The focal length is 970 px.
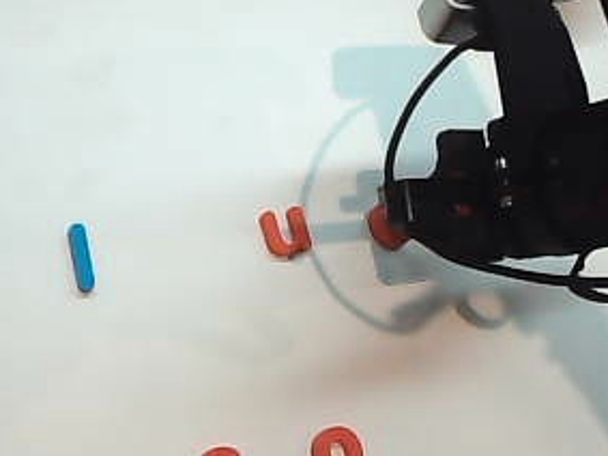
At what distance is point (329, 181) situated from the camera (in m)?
0.509

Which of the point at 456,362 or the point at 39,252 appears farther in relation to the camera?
the point at 456,362

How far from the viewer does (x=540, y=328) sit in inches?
20.66

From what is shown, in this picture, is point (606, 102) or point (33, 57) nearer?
point (606, 102)

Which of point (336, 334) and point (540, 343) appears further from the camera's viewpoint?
point (540, 343)

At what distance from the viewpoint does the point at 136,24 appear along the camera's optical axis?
49.8cm

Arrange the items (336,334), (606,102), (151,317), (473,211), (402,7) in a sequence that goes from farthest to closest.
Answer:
(402,7), (336,334), (151,317), (473,211), (606,102)

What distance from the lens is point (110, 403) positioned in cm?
43.0

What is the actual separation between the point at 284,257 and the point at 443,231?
0.091 metres

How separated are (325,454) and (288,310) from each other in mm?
71

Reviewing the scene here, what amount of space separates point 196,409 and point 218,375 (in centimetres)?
1.9

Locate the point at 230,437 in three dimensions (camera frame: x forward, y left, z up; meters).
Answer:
(0.444, 0.033, -0.095)

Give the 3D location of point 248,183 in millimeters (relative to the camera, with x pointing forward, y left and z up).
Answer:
(491, 28, 22)

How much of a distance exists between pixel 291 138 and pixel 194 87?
5.6 cm

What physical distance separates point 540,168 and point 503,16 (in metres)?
0.072

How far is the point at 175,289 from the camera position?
1.504 feet

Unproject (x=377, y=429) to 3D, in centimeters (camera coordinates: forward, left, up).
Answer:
(47.1, -3.5, -9.7)

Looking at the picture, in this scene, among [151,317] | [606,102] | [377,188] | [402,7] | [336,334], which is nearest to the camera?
[606,102]

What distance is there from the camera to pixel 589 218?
392 mm

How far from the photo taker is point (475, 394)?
1.631 ft

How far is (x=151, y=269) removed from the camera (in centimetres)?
45.7

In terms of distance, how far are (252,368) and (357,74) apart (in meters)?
0.179

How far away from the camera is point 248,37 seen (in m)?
0.520
